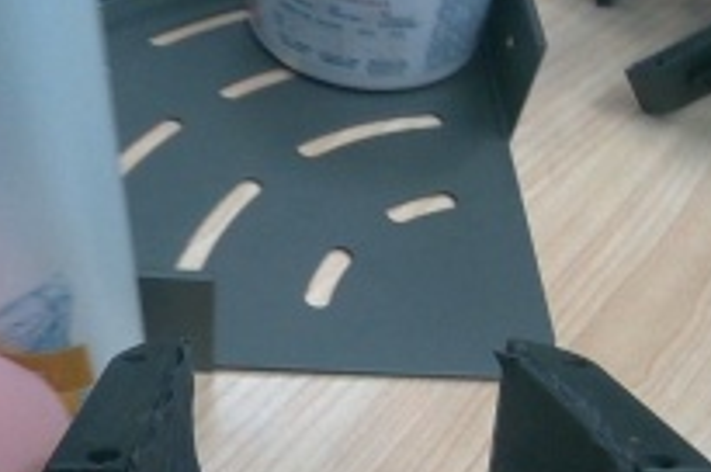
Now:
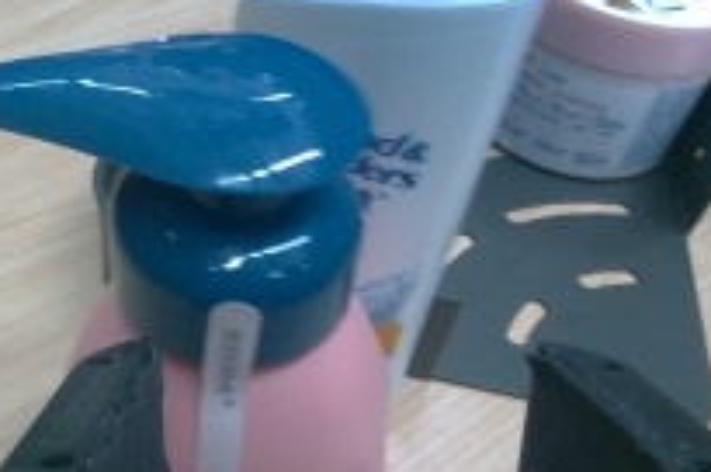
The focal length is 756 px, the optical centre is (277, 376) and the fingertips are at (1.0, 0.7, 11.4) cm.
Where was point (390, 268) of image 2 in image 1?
[15, 286]
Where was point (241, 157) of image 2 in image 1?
out of view
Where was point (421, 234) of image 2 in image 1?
[41, 230]
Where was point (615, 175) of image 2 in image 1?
[421, 81]
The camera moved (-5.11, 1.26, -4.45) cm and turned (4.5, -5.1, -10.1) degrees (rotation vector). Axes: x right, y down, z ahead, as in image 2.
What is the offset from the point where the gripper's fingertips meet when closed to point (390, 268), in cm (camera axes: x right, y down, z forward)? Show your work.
Same point in image 1: (15, 286)
Lens distortion: small
Corrected for the turn = (15, 286) rotated by (-4.5, 5.1, 10.1) degrees = (104, 310)
Shift in x = 104 - 390 = -286 px
Pixels from centre = 104 - 277 = -173 px
Depth = (focal length · move right - pixels from centre · move ahead) / shift = (756 · (-5.11) - (-173) · (-4.45)) / (-286) = (-3863.16 - 769.85) / (-286) = -4633.01 / (-286) = 16.2 cm
Right of the camera = (x - centre x) · depth / focal length = (390 - 277) · 16.2 / 756 = 2.4 cm
Down from the camera = (y - centre y) · depth / focal length = (268 - 376) · 16.2 / 756 = -2.3 cm
Offset = (right, down, depth) - fingertips = (2.4, -2.3, 16.2) - (1.0, 0.7, 11.4) = (1.4, -3.0, 4.8) cm
Between the fingers? no
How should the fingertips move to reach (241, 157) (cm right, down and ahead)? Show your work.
Same point in image 1: out of view, so can't triangulate
Depth ≈ 8.7 cm
Right of the camera = (x - centre x) · depth / focal length = (241 - 277) · 8.7 / 756 = -0.4 cm
Down from the camera = (y - centre y) · depth / focal length = (157 - 376) · 8.7 / 756 = -2.5 cm
Offset = (right, down, depth) - fingertips = (-0.4, -2.5, 8.7) - (1.0, 0.7, 11.4) = (-1.4, -3.2, -2.7) cm
Between the fingers? no
